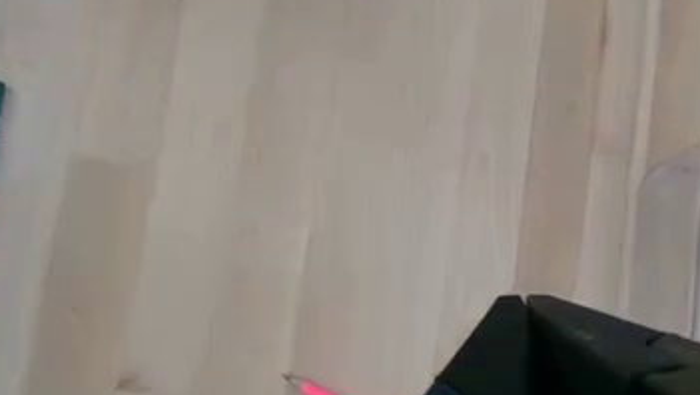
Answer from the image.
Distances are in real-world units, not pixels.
The vector from pixel [571, 48] to pixel [519, 50] has a length of 4.2 centimeters.
The estimated depth of pixel [569, 192] from the camera is 44.9 centimeters.
Along the camera's viewing axis, pixel [250, 116] is 42.2 centimeters out.
In this image, the depth of pixel [429, 338] is roughly 42.3 centimeters.
Pixel [571, 48] sits 46.1 centimeters from the camera.
The z-distance from the camera to pixel [340, 126] is 43.0 centimeters.
The scene depth at pixel [218, 338] is 40.4 centimeters.
